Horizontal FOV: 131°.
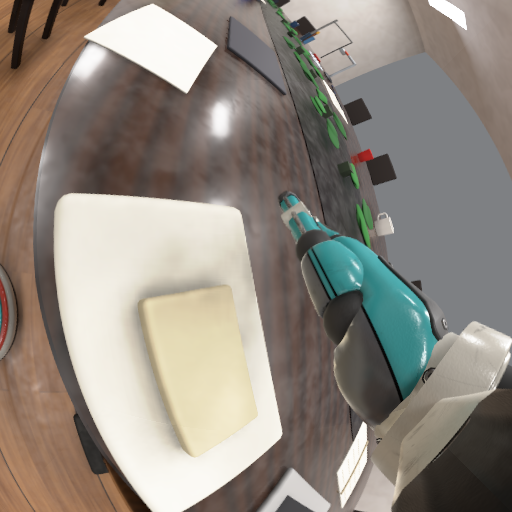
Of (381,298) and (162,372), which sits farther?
(162,372)

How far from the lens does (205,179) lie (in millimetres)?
273

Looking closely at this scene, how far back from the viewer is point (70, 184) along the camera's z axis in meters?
0.15

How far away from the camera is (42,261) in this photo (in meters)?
0.12

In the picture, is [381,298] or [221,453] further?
[221,453]

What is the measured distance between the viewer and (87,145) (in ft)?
0.52

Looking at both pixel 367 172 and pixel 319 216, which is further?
pixel 367 172

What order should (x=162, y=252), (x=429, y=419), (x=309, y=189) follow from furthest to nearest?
(x=309, y=189) > (x=162, y=252) > (x=429, y=419)

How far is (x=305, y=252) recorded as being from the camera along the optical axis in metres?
0.07

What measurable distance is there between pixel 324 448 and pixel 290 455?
0.520 feet

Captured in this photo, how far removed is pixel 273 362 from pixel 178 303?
0.26 m

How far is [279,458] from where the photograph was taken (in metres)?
0.26

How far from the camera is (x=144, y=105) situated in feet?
0.70

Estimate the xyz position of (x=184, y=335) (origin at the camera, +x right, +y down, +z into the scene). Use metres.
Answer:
(-0.030, 0.033, 0.086)

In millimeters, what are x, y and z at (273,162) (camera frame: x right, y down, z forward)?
(34, -182, 410)

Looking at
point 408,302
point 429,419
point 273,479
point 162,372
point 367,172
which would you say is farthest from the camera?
point 367,172

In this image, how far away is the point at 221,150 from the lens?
30.6 centimetres

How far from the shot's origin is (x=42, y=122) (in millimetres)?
555

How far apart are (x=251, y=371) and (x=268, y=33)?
51.04 inches

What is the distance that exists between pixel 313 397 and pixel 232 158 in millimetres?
450

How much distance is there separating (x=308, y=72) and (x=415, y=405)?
3.809ft

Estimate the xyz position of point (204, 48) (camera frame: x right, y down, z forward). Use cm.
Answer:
(-10.8, -43.4, 31.7)

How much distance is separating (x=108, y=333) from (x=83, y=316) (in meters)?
0.01
